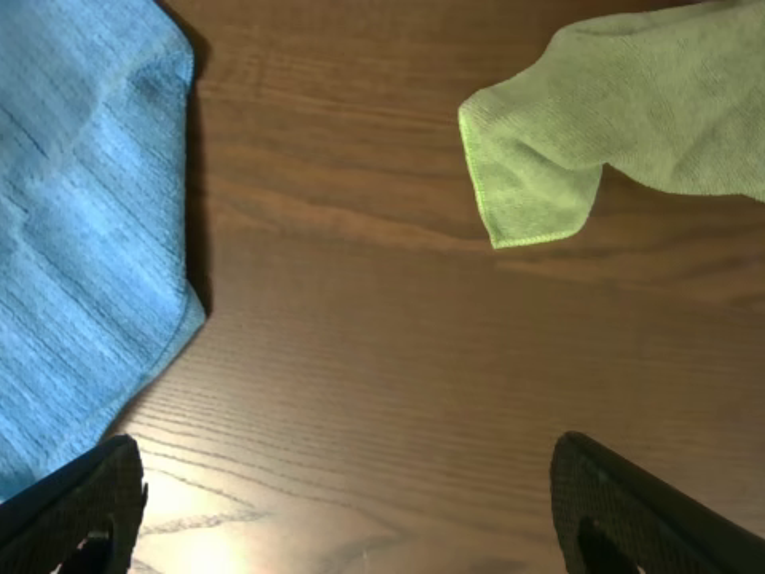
the cloth @ (31, 313) horizontal side vs hand = left
fingers to the cloth @ (31, 313) forward along the gripper's axis = 23cm
